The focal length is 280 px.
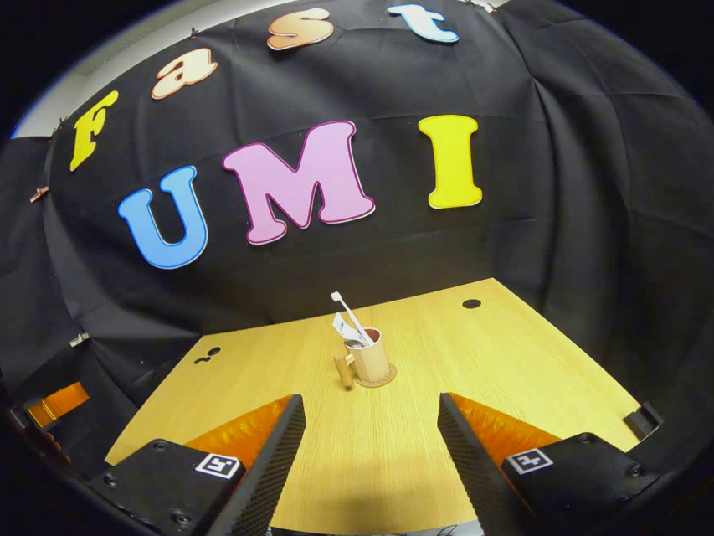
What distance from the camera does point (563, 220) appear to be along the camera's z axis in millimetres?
632

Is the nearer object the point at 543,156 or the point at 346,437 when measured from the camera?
the point at 346,437

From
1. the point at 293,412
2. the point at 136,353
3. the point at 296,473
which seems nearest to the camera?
the point at 293,412

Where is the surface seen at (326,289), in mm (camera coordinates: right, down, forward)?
(-92, 72, 796)

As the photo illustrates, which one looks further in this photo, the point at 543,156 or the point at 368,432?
the point at 543,156

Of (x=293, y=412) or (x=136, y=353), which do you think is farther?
(x=136, y=353)

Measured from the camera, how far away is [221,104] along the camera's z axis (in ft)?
1.675

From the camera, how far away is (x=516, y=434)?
0.080 metres

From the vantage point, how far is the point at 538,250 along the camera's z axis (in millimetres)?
720

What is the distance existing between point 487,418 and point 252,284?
0.767 m

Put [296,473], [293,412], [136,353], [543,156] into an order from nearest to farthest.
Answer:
[293,412], [296,473], [543,156], [136,353]

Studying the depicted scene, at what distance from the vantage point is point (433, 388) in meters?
0.441

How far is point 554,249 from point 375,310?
2.024 feet

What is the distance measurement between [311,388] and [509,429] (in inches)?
20.07

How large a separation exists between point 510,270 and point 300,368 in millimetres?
709

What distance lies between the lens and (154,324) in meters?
0.778

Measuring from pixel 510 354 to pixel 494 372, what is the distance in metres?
0.063

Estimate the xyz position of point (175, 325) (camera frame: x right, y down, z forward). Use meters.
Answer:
(-0.671, 0.228, 0.808)

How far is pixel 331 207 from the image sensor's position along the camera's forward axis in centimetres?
67.7

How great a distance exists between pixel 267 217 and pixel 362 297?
38.7 centimetres

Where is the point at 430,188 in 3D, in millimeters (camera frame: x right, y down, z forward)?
(196, -245, 676)

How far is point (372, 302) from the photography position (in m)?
0.825

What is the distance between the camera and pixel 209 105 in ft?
1.657
